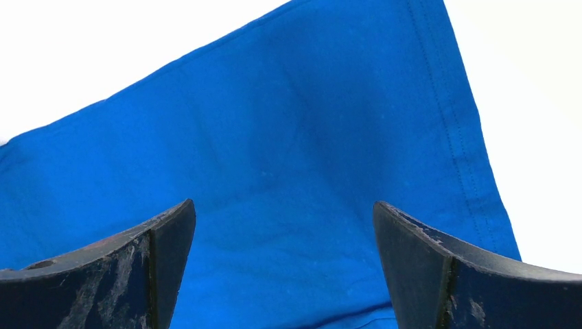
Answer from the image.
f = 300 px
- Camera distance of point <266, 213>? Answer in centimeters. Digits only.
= 22.2
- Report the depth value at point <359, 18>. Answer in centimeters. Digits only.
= 18.3
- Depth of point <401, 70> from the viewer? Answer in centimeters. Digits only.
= 18.2
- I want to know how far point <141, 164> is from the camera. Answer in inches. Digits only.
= 9.6
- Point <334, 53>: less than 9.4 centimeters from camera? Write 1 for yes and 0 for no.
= 0
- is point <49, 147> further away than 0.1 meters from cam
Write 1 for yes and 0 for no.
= 1
